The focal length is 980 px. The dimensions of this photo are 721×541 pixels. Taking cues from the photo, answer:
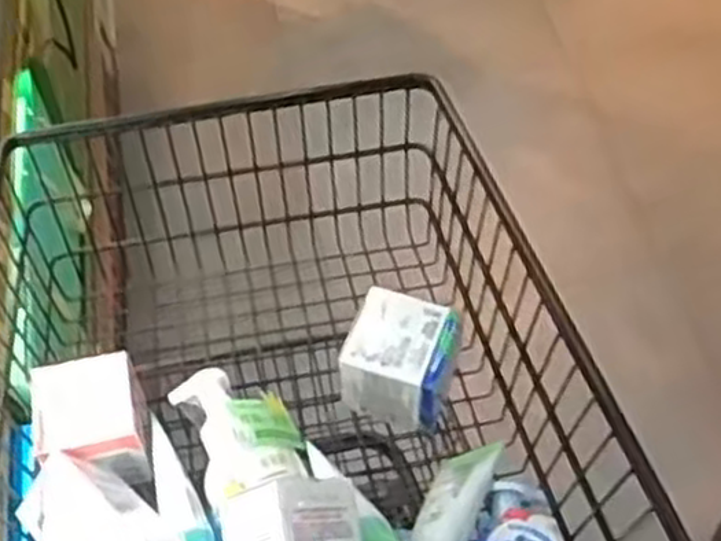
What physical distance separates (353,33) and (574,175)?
0.597 meters

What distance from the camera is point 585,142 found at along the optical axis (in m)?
1.882

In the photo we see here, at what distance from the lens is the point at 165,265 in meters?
0.930

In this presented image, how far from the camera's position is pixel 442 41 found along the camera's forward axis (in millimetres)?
2096

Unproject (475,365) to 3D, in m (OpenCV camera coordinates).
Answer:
(0.098, 0.082, 0.837)

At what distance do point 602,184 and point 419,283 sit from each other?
1.047 metres

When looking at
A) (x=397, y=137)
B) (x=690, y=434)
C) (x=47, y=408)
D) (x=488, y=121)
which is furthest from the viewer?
(x=488, y=121)

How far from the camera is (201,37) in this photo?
221.0 cm

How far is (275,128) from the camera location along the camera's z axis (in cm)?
83.2

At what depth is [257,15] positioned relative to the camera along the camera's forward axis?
2.203 metres

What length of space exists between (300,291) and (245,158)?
0.431 feet

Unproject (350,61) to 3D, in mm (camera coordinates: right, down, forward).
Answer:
(-23, -448, 2158)

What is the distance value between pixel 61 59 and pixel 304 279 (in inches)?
34.52

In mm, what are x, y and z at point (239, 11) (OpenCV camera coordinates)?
(-267, -563, 2189)

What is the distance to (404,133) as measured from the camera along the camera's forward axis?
2.812ft

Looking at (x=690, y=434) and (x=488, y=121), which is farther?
(x=488, y=121)

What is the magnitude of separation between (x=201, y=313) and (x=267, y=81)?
4.566ft

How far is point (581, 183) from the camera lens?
6.225ft

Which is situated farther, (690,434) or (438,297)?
(690,434)

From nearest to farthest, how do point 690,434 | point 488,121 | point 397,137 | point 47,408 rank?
point 47,408
point 397,137
point 690,434
point 488,121

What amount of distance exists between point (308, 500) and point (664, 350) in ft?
3.886

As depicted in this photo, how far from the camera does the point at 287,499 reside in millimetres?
596

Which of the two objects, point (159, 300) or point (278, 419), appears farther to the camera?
point (159, 300)
